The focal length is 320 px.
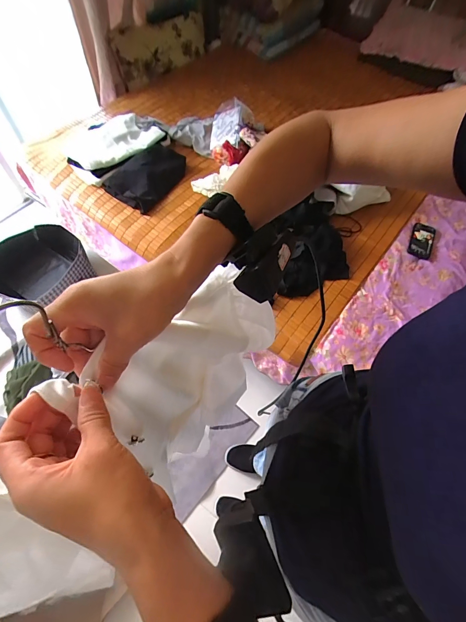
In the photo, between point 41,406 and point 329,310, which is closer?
point 41,406

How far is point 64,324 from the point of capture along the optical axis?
21.3 centimetres

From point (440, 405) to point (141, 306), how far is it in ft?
0.651

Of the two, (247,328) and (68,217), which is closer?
(247,328)

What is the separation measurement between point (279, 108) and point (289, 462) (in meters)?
1.748

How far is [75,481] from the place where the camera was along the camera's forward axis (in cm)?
17.9

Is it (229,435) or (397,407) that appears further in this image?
(229,435)

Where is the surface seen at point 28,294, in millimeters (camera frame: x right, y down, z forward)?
(-987, -82, 1537)

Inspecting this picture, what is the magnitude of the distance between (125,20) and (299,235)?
1.598m

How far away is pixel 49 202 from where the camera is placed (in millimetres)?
1421

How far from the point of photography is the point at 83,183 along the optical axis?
51.32 inches

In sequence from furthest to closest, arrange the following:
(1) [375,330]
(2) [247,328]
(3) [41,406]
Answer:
(1) [375,330], (2) [247,328], (3) [41,406]

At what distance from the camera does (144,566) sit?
0.561ft

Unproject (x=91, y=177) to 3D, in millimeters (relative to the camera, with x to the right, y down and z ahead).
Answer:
(-565, -533, 1273)

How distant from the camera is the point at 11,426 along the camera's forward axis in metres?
0.203

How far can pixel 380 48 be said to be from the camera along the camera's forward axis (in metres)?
1.648

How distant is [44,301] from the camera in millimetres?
1362

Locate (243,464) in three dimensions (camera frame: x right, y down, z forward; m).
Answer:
(0.039, 0.590, 1.221)

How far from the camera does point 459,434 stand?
18.3 cm

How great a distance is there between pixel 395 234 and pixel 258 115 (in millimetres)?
946

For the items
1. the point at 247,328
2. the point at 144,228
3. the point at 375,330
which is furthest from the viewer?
the point at 144,228

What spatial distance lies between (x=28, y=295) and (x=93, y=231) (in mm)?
520

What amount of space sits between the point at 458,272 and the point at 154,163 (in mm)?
1228
